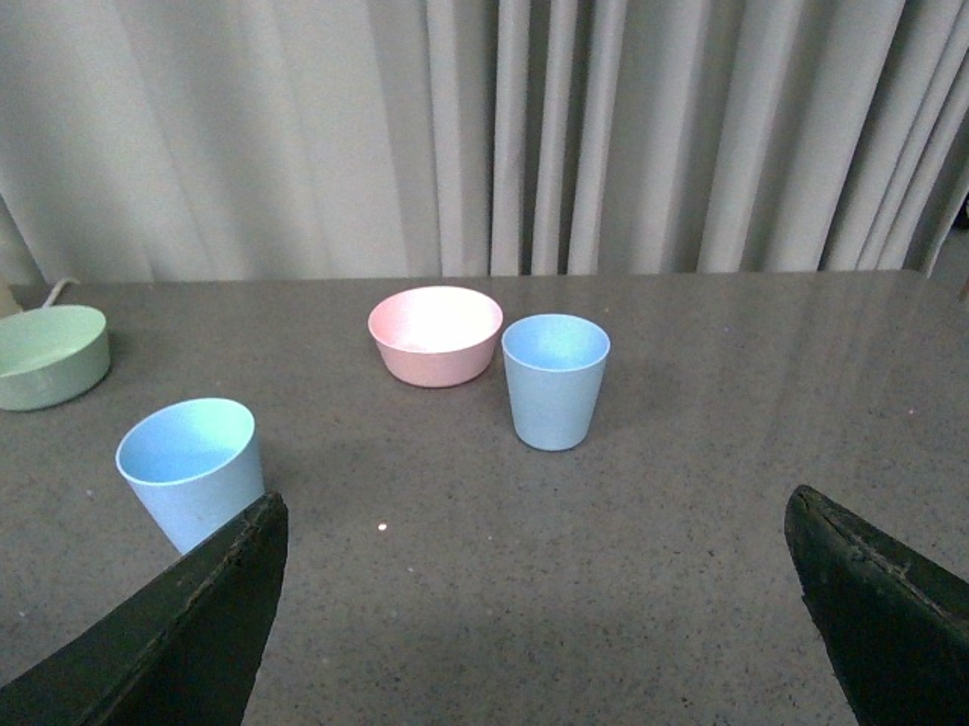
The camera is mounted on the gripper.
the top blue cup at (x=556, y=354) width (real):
6 centimetres
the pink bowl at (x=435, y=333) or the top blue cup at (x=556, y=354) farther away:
The pink bowl
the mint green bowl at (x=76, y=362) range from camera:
51 centimetres
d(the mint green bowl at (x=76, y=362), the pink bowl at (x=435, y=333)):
31 centimetres
